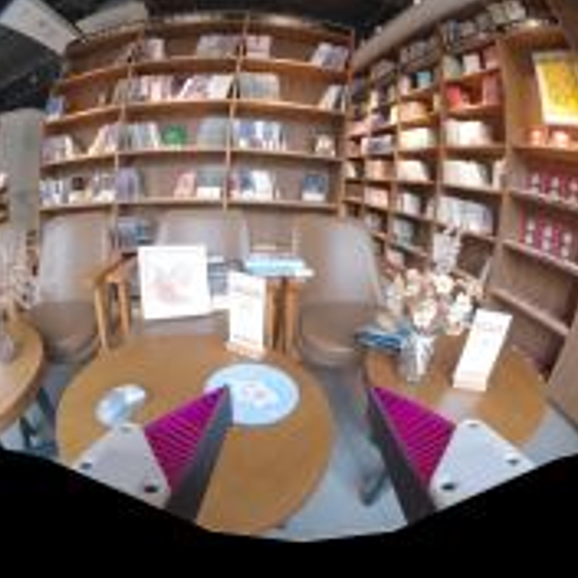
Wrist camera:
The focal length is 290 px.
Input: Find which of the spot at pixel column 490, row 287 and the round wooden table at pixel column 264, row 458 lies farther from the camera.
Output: My answer is the spot at pixel column 490, row 287.
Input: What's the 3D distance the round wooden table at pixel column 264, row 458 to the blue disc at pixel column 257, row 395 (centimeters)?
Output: That's roughly 16.8 cm.
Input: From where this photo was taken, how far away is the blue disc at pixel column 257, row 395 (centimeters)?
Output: 58.7 cm.
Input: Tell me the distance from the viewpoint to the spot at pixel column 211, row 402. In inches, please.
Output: Approximately 5.3 in.
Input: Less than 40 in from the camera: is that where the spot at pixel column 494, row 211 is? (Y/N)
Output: N
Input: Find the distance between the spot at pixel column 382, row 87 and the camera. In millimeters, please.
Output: Maybe 2970 mm.
